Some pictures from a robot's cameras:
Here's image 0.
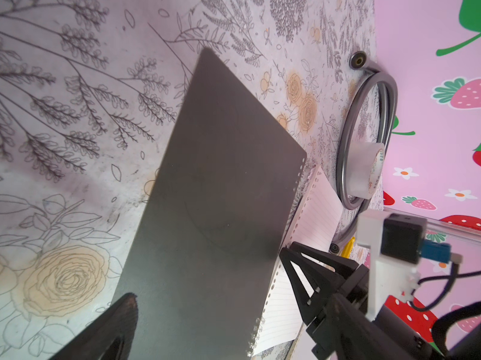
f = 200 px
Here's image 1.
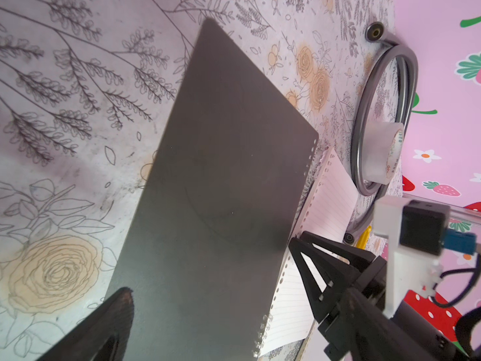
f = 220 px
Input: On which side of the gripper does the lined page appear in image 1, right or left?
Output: Right.
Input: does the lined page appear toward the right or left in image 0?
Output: Right.
